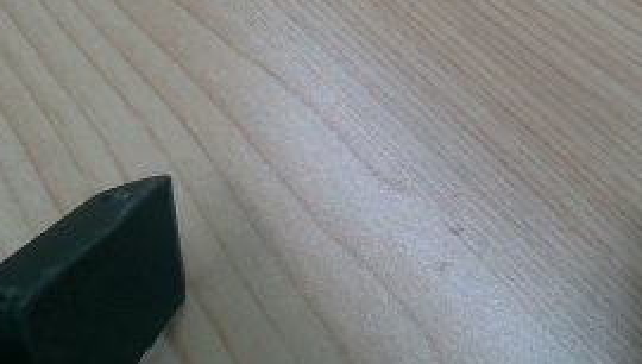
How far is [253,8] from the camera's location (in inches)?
5.03

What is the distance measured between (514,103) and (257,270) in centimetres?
6.4

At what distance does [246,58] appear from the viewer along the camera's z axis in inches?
4.78

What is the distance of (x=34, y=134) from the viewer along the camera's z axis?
119 millimetres

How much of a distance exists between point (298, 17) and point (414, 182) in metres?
0.051

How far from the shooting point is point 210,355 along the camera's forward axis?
95mm

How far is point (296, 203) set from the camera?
0.105 metres

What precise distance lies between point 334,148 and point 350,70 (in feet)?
0.067

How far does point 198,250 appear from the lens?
4.07 inches

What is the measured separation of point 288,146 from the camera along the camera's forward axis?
111mm

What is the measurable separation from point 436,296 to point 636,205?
4.4cm

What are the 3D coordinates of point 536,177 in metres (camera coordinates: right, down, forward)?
(0.044, -0.001, 0.101)

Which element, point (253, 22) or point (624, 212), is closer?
point (624, 212)

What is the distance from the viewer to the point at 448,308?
0.092 metres

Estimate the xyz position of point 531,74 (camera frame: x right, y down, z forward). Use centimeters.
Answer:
(4.8, -2.4, 11.1)

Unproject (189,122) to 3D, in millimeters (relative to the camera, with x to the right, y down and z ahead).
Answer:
(-28, -13, 116)

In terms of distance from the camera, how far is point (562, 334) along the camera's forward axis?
0.088 metres

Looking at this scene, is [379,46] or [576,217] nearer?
[576,217]

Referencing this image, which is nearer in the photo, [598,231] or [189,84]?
[598,231]

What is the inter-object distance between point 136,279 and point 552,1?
10.9 cm

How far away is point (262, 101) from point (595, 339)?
8.2 cm
